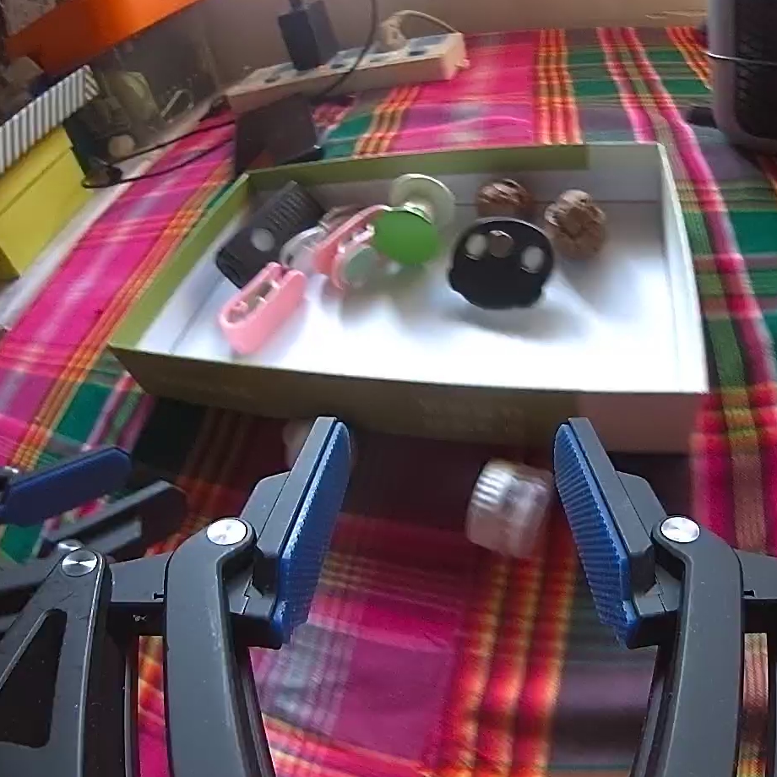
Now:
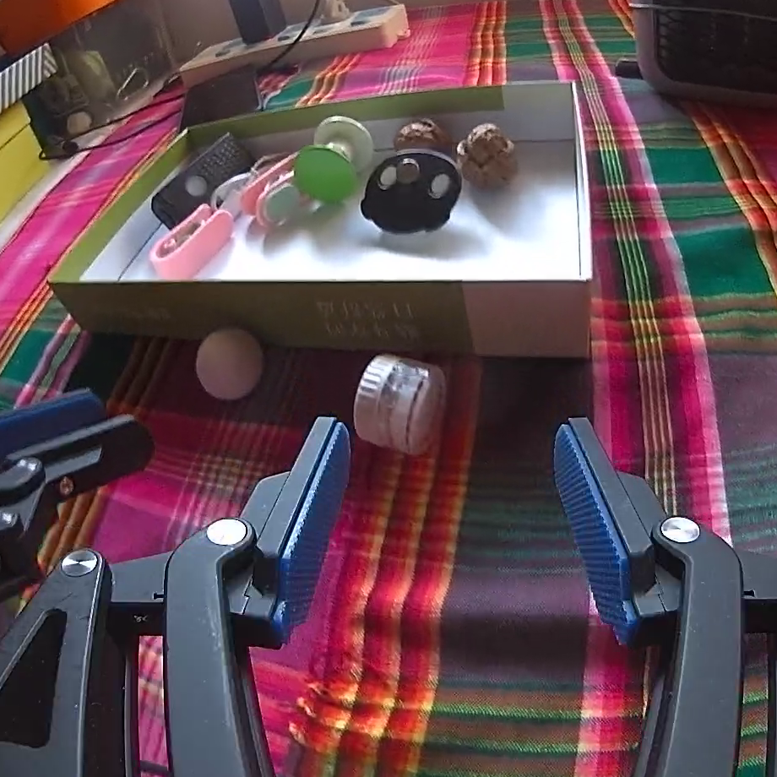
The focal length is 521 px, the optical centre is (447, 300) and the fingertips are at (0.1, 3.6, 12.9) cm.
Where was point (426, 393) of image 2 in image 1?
[539, 500]
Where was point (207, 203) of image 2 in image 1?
[276, 261]
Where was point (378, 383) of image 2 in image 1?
[494, 495]
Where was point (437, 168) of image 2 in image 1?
[529, 240]
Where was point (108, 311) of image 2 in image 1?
[178, 382]
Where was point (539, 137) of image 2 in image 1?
[622, 197]
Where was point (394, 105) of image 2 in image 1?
[471, 159]
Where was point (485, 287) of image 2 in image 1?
[604, 396]
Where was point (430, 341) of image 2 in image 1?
[533, 438]
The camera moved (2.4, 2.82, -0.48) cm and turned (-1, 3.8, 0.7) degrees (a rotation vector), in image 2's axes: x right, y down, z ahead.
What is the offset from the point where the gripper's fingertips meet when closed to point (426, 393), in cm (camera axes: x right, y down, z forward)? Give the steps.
Match in image 1: (539, 500)
Lens distortion: too large to triangulate
Depth by eye ≈ 14.1 cm
Right of the camera = (x − centre x) × depth / focal length = (426 − 447) × 14.1 / 521 = -0.6 cm
Down from the camera = (y − centre y) × depth / focal length = (393 − 300) × 14.1 / 521 = 2.5 cm
From the fingertips = (right, down, depth) − fingertips = (-0.6, 2.5, 14.1) − (0.1, 3.6, 12.9) = (-0.7, -1.1, 1.2) cm
Would the fingertips close on that exact spot? maybe
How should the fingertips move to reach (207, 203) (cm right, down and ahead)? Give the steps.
Match in image 1: (276, 261)
Lens distortion: too large to triangulate
Depth by eye ≈ 26.3 cm
Right of the camera ≈ -13.3 cm
Down from the camera ≈ -5.3 cm
From the fingertips = (right, down, depth) − fingertips = (-13.3, -5.3, 26.3) − (0.1, 3.6, 12.9) = (-13.4, -8.9, 13.4) cm
Would the fingertips close on that exact spot? no
